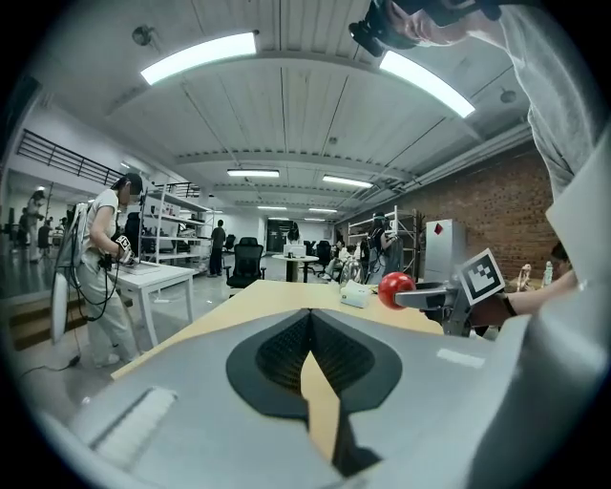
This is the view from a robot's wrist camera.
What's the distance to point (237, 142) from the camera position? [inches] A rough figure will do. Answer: 89 in
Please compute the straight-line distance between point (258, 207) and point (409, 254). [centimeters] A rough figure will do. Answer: 487 cm
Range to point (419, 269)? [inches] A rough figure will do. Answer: 105 in
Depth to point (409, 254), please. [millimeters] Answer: 3070 mm
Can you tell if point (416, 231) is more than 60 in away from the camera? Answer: yep
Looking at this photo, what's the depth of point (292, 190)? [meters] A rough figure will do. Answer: 4.50 m
